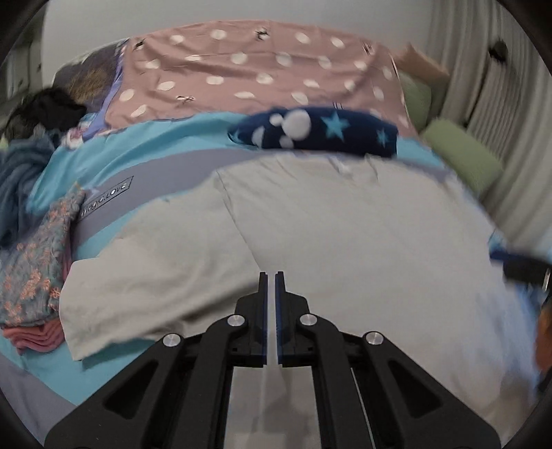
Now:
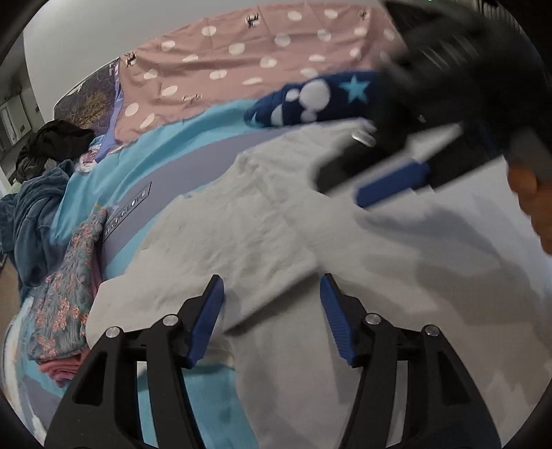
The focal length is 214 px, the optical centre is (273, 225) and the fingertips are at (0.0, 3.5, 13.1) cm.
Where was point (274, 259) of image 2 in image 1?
[226, 267]
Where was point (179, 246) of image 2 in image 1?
[153, 242]
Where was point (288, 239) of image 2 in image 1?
[240, 253]
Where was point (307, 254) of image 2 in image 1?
[253, 267]
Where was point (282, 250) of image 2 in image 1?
[234, 261]
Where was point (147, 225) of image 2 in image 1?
[125, 216]
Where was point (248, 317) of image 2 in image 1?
[200, 309]
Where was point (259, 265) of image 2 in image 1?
[214, 270]
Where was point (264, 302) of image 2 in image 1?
[214, 299]
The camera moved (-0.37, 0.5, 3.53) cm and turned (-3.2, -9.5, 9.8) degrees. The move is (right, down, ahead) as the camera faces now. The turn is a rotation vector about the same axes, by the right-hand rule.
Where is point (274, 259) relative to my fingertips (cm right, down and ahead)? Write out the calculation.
Match in image 1: (226, 267)
Lens distortion: small
Corrected for the turn = (226, 267) rotated by (3.2, 9.5, -9.8) degrees = (269, 258)
Parallax in x = 269 - 274 = -5 px, too small to triangulate
Depth: about 13.3 cm
Right of the camera = (x - centre x) * depth / focal length = (274 - 273) * 13.3 / 214 = 0.1 cm
Down from the camera = (y - centre y) * depth / focal length = (259 - 225) * 13.3 / 214 = 2.1 cm
Offset = (right, down, depth) - fingertips = (0.1, 2.1, 13.3) - (0.0, 3.5, 13.1) = (0.1, -1.4, 0.2) cm
If I closed now, would that point be between the fingertips? maybe
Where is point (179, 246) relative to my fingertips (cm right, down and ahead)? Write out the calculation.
Match in image 1: (153, 242)
Lens distortion: too large to triangulate
Depth: about 15.9 cm
Right of the camera: about -7.5 cm
Down from the camera: about 1.6 cm
Offset = (right, down, depth) - fingertips = (-7.5, 1.6, 15.9) - (0.0, 3.5, 13.1) = (-7.5, -1.9, 2.8) cm
If I closed now, would that point be between the fingertips? no
